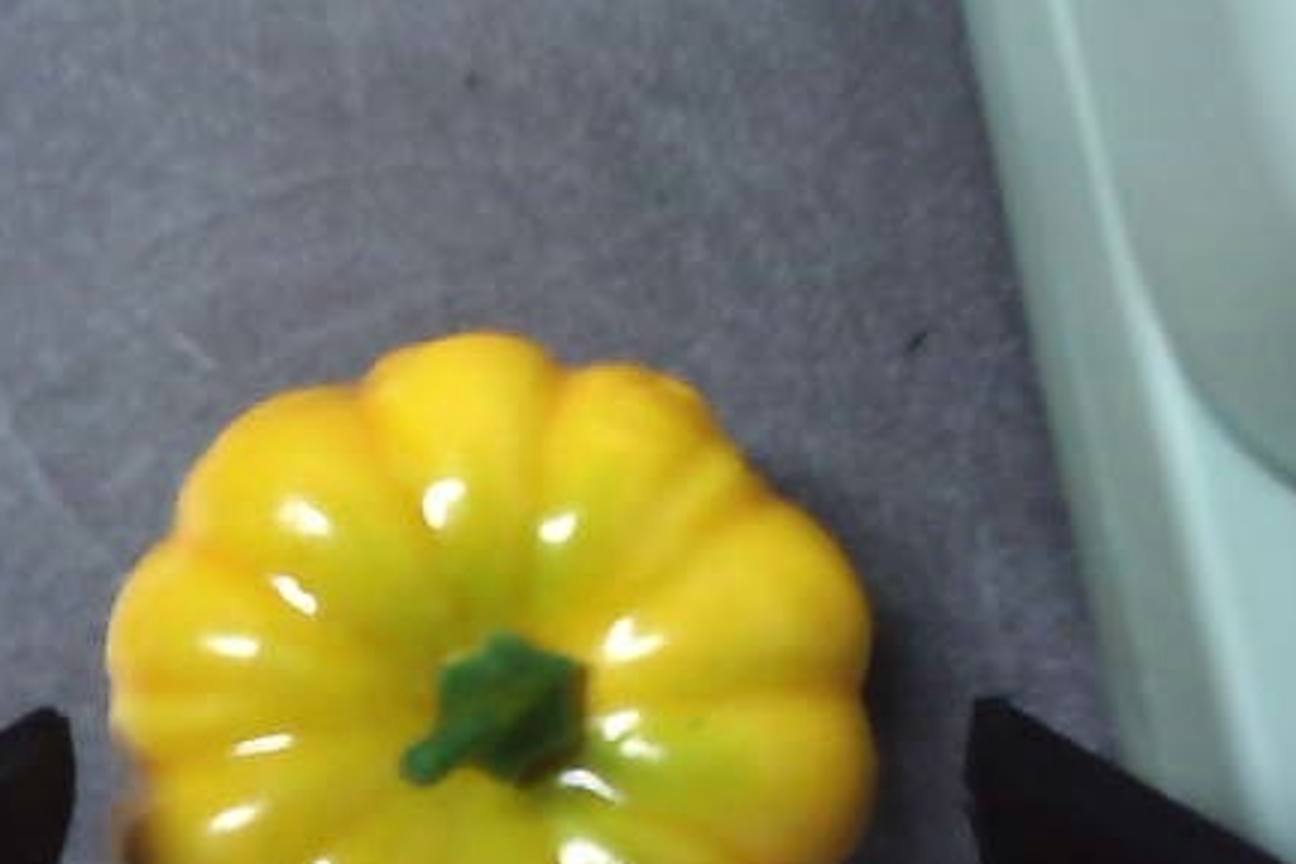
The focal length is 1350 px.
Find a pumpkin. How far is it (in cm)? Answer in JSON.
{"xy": [496, 733], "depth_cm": 11.8}
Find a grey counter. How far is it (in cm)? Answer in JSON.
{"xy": [439, 70], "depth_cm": 19.9}
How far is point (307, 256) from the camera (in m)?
0.192
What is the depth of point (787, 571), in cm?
12.6
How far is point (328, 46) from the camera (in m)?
0.201
